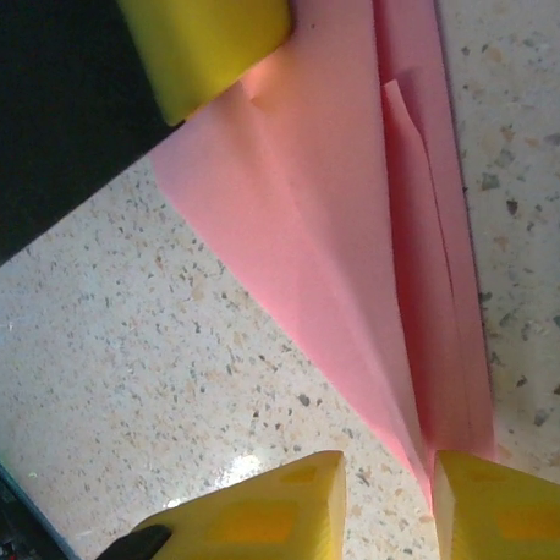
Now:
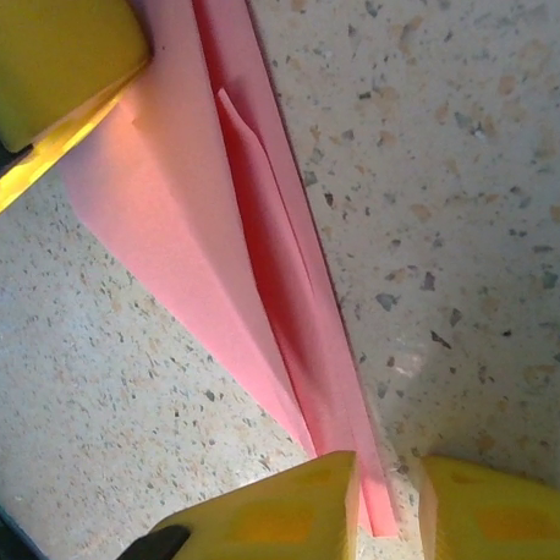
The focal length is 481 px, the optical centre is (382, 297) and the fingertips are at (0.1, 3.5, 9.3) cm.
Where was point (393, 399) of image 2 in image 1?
[553, 429]
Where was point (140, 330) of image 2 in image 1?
[223, 323]
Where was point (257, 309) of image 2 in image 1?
[391, 318]
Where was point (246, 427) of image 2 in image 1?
[346, 438]
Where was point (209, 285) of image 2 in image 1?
[319, 284]
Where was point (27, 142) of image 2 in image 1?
[184, 116]
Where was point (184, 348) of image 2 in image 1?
[279, 347]
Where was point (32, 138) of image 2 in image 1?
[190, 112]
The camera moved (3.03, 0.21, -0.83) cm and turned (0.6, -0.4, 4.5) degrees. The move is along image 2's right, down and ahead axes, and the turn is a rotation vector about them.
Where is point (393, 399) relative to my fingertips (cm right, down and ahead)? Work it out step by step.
In image 1: (553, 429)
Lens distortion: small
Without the rotation = (553, 429) rotated by (-0.6, 0.4, -4.5) degrees = (567, 421)
Parallax in x = 567 - 393 = 174 px
Pixels from centre = 567 - 382 = 185 px
Depth = (focal length * move right - pixels from centre * move ahead) / parallax = (481 * 3.03 - 185 * (-0.83)) / 174 = (1457.43 - (-153.55)) / 174 = 1610.98 / 174 = 9.3 cm
Right of the camera = (x - centre x) * depth / focal length = (393 - 382) * 9.3 / 481 = 0.2 cm
Down from the camera = (y - centre y) * depth / focal length = (399 - 297) * 9.3 / 481 = 2.0 cm
Offset = (right, down, depth) - fingertips = (0.2, 2.0, 9.3) - (0.1, 3.5, 9.3) = (0.1, -1.5, 0.0) cm
Between the fingers? maybe
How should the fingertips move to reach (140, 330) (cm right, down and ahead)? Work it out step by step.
In image 1: (223, 323)
Lens distortion: small
Without the rotation = (223, 323) rotated by (-0.6, 0.4, -4.5) degrees = (229, 340)
Parallax in x = 229 - 140 = 89 px
Pixels from centre = 229 - 382 = -153 px
Depth = (focal length * move right - pixels from centre * move ahead) / parallax = (481 * 3.03 - (-153) * (-0.83)) / 89 = (1457.43 - 126.99) / 89 = 1330.44 / 89 = 14.9 cm
Right of the camera = (x - centre x) * depth / focal length = (140 - 382) * 14.9 / 481 = -7.5 cm
Down from the camera = (y - centre y) * depth / focal length = (330 - 297) * 14.9 / 481 = 1.0 cm
Offset = (right, down, depth) - fingertips = (-7.5, 1.0, 14.9) - (0.1, 3.5, 9.3) = (-7.6, -2.5, 5.6) cm
Between the fingers? no
